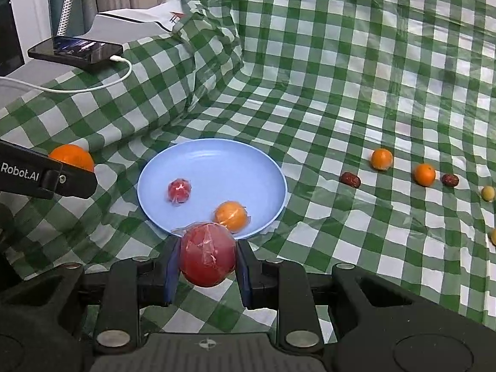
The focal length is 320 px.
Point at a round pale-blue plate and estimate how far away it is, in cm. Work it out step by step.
Position in the image: (222, 171)
Endpoints: (138, 183), (286, 192)
Apparent size = sqrt((286 - 138)^2 + (192 - 183)^2) = 148 px
True size: about 20.0 cm
Depth = focal length * true size / apparent size = 320 * 20.0 / 148 = 43.2 cm
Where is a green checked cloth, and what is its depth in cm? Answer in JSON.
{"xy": [329, 37], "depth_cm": 60.9}
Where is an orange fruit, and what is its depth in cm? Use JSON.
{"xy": [74, 155], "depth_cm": 20.3}
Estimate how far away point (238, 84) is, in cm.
68.6
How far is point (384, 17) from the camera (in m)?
0.539
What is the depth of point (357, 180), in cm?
44.4
